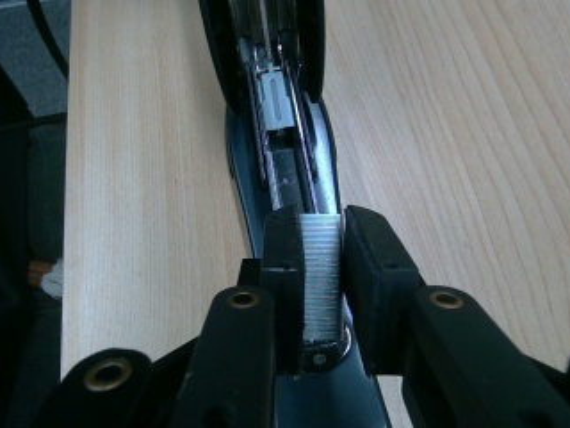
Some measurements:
the silver staple strip at (323, 263) z distance from camera (millimeters)	104
range to pixel (0, 254) (millimeters)	241
pixel (480, 293) camera depth (millimeters)	172
pixel (342, 234) depth (millimeters)	108
more distant: pixel (40, 348) or pixel (191, 302)	pixel (40, 348)
